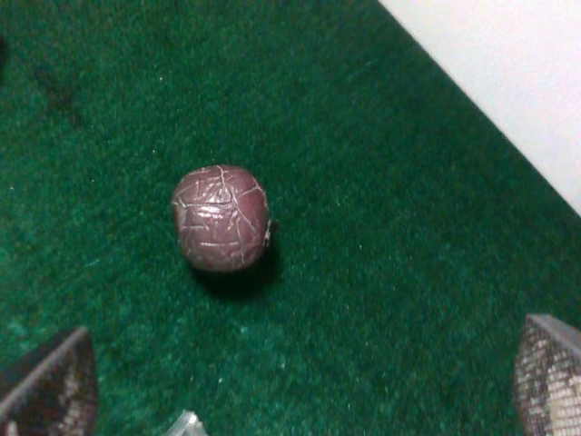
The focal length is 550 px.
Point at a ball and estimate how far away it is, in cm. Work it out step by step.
Position in the image: (220, 219)
Edge pixels: (214, 165), (230, 272)
Size in pixels = √((230 − 214)² + (272 − 165)²) = 108 px
Physical size ≈ 5.8 cm
Distance = focal length × physical size / size in pixels = 550 × 5.8 / 108 = 29.5 cm
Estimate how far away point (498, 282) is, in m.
0.366
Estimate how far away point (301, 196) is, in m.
0.354
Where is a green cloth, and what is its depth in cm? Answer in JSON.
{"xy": [409, 272], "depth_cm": 35.6}
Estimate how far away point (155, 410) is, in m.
0.310
